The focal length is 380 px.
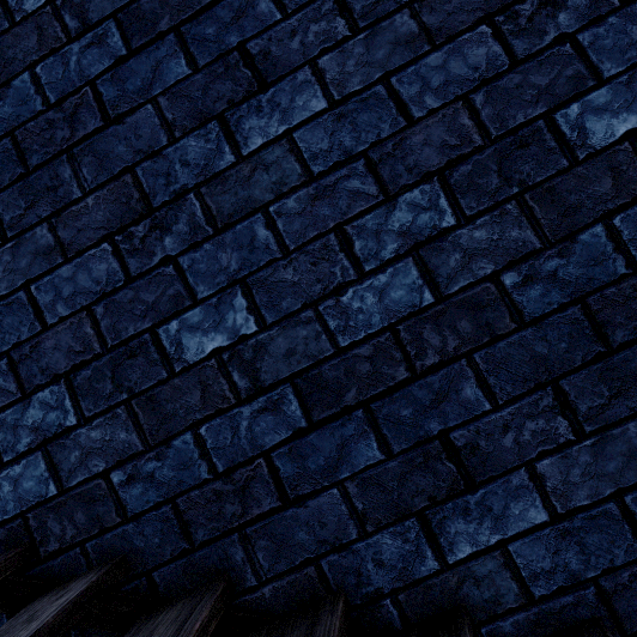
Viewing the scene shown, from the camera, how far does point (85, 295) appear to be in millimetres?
1454

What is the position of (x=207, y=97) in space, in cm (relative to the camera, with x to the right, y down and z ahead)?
(-39, -79, 136)

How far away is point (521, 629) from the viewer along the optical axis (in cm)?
118

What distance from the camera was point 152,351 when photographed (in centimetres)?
141

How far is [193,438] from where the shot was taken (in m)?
1.38

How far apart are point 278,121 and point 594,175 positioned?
3.42ft

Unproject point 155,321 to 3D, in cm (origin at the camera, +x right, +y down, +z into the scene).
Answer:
(-57, 1, 140)

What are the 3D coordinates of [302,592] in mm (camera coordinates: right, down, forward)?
(-47, 891, 1311)

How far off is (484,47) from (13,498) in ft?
7.49

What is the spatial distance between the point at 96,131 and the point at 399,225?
1.17 meters

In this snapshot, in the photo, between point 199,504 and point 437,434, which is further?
point 199,504

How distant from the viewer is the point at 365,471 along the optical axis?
49.8 inches

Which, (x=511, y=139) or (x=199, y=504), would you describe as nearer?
(x=511, y=139)

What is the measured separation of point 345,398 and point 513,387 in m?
0.53

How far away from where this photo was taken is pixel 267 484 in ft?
4.36

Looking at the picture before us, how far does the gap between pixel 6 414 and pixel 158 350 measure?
65cm

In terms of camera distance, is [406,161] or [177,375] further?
[177,375]

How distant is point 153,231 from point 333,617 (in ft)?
4.49

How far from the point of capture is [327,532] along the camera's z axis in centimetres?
129

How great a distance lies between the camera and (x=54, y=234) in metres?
1.48

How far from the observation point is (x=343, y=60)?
1260 millimetres
